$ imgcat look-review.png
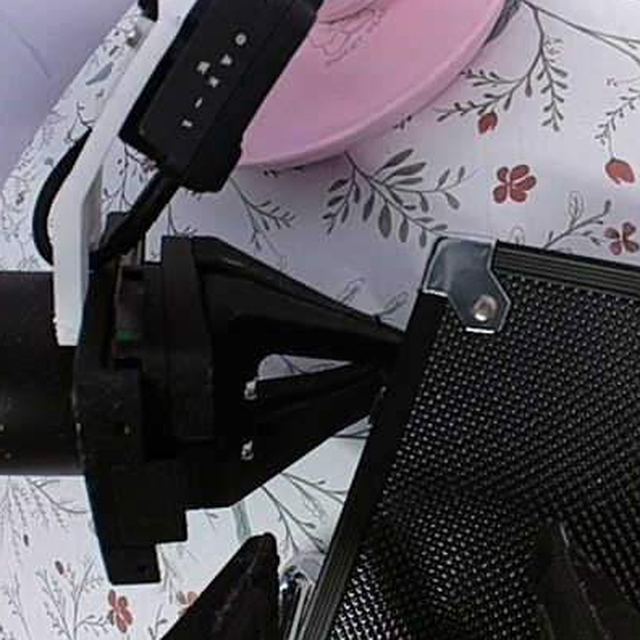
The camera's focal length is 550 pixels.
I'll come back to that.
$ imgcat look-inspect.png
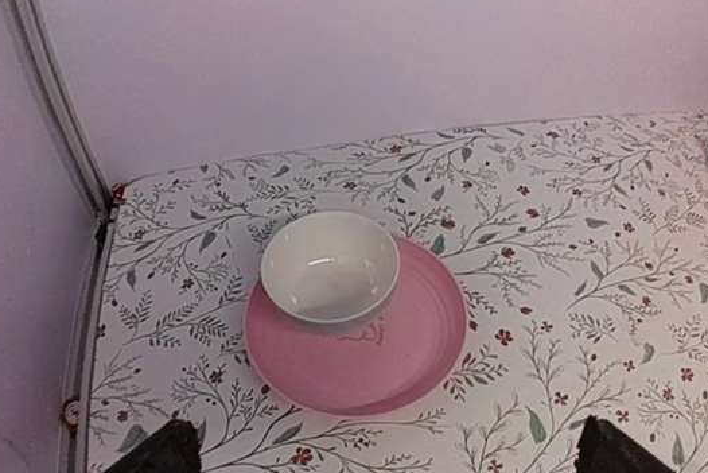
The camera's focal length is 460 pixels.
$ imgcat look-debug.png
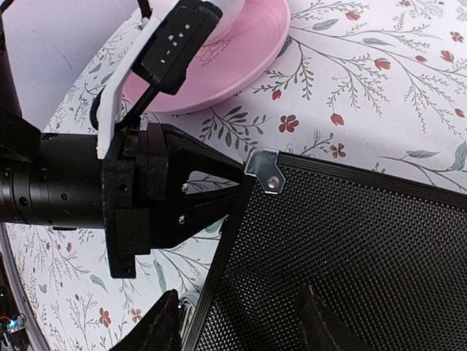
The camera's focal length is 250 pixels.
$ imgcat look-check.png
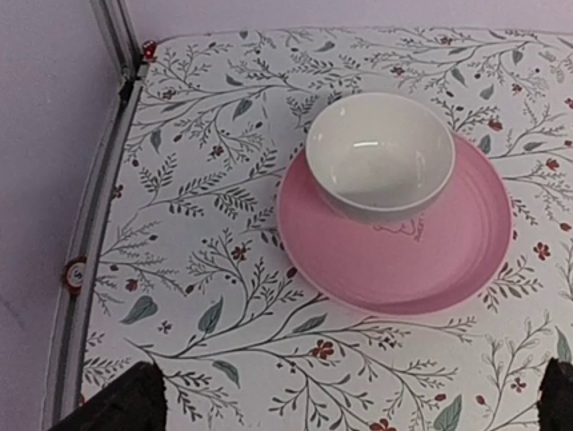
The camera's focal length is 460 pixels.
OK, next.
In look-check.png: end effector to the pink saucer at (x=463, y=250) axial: 241 mm
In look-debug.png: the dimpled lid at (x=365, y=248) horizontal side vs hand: right
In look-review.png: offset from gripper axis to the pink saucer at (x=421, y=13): right 10 mm / up 98 mm
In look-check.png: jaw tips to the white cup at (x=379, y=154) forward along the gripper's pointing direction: 298 mm
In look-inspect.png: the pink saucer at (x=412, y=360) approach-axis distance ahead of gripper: 234 mm
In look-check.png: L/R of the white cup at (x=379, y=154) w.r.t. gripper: right
